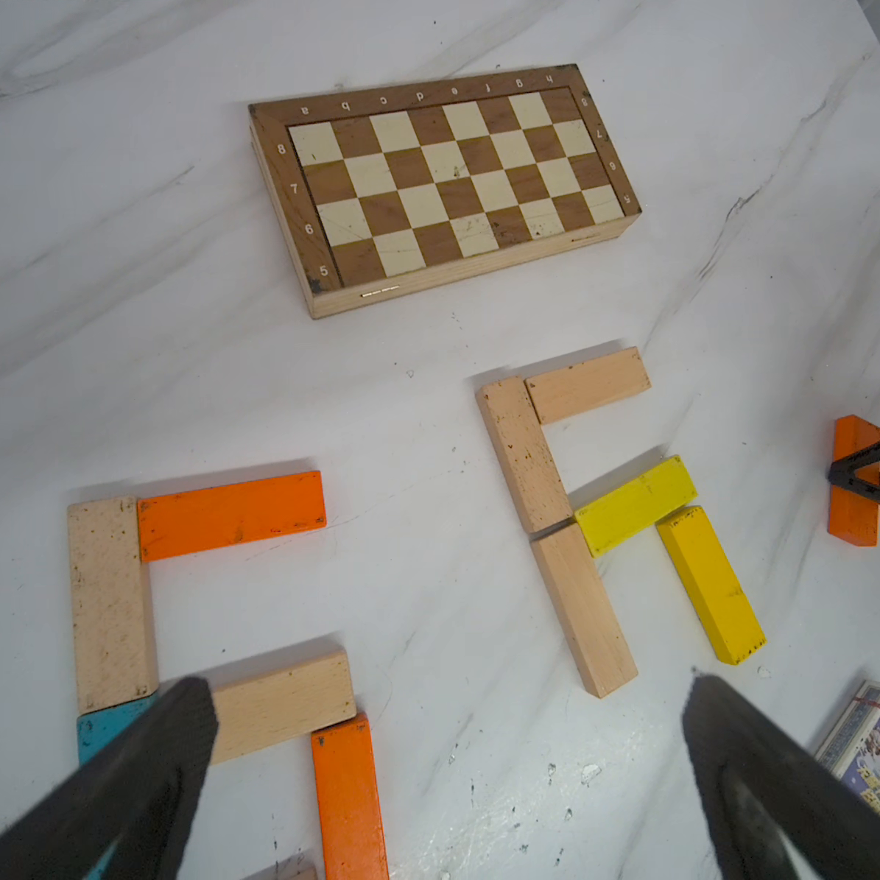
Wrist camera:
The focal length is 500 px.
Query: how far do I still have to push forward to be even with the orange block at pixel 191,522
Result: 14.1 centimeters
Query: What lateral correction lines the TCP up with the yellow block at pixel 687,532?
Result: right 15.3 centimeters
Query: What is the forward (approach-axis) distance from the jaw tips to the yellow block at pixel 687,532?
Result: 19.7 centimeters
Query: In this picture, the orange block at pixel 191,522 is left of the gripper or right?
Result: left
